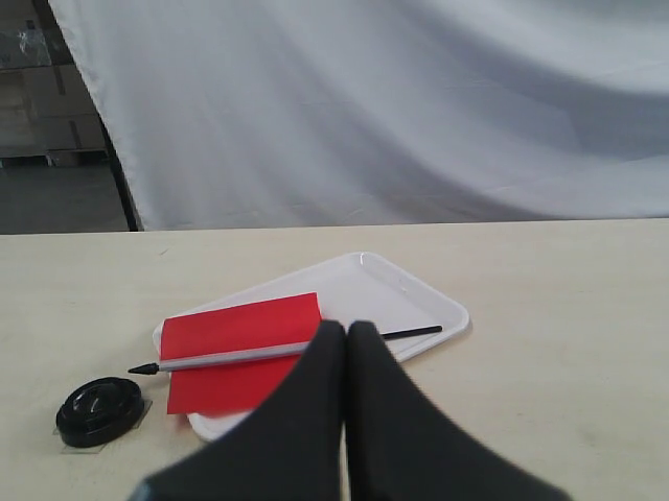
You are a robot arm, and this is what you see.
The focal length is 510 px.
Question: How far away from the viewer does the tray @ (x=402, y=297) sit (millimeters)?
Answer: Roughly 536 millimeters from the viewpoint.

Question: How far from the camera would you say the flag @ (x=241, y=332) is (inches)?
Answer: Around 18.4 inches.

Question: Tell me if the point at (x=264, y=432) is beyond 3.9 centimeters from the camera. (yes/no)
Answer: yes

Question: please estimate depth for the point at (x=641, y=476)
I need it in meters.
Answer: Maybe 0.325 meters.

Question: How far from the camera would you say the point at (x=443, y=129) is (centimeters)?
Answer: 113.9 centimeters, roughly.

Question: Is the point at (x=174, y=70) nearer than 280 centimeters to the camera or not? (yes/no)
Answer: yes

